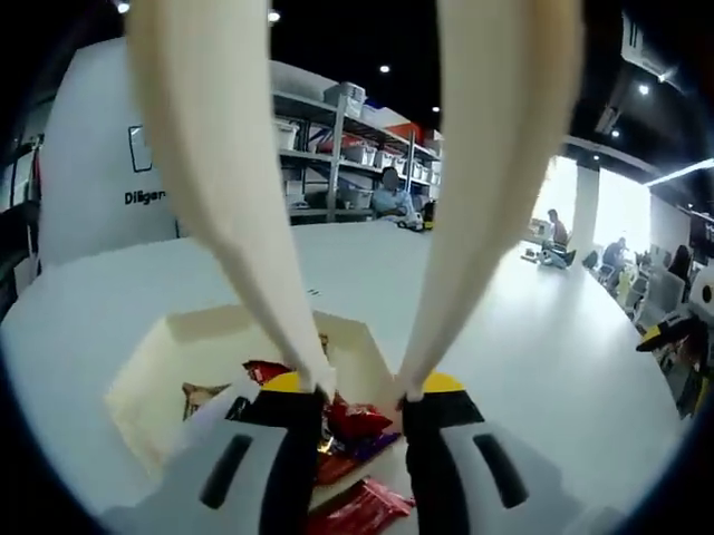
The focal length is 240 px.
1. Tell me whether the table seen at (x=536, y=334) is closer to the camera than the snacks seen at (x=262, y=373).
no
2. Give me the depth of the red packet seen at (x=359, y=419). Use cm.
10.2 cm
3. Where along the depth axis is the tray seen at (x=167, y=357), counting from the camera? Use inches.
5.5 in
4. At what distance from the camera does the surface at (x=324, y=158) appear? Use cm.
210.6 cm
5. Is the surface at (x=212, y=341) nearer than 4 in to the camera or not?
no
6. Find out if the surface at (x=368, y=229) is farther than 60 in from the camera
no
